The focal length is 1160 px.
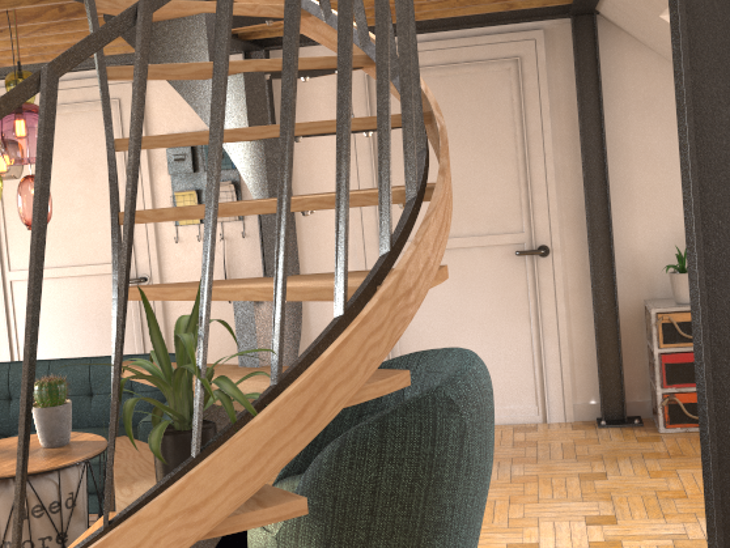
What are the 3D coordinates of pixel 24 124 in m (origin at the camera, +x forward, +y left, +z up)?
(4.52, 1.35, 0.59)

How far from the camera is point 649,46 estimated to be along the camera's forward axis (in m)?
6.56

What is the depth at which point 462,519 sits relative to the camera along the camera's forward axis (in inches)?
150

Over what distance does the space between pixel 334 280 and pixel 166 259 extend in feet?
13.6

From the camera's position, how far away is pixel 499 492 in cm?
566

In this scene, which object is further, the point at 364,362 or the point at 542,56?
the point at 542,56

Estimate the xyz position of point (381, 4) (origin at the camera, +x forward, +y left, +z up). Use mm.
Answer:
(3090, -44, 724)

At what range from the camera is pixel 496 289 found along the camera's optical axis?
272 inches

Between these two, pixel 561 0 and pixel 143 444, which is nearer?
pixel 143 444

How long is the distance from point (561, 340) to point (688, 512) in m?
1.84

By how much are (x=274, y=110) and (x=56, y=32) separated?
6.00ft

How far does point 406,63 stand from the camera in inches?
128

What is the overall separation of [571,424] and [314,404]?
438 centimetres

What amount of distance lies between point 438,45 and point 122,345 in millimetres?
4566

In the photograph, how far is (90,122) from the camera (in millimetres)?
7146

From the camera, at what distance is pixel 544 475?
19.3ft

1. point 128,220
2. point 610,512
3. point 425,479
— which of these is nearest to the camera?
point 128,220

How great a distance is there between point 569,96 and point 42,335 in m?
3.60

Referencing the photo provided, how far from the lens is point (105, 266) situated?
7231mm

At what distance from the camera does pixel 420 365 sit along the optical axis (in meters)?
4.33

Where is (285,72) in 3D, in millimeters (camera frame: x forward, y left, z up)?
(2771, 191, 486)

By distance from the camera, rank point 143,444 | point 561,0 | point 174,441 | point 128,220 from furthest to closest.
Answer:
point 561,0 → point 143,444 → point 174,441 → point 128,220

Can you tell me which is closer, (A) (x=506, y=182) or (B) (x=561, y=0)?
(B) (x=561, y=0)
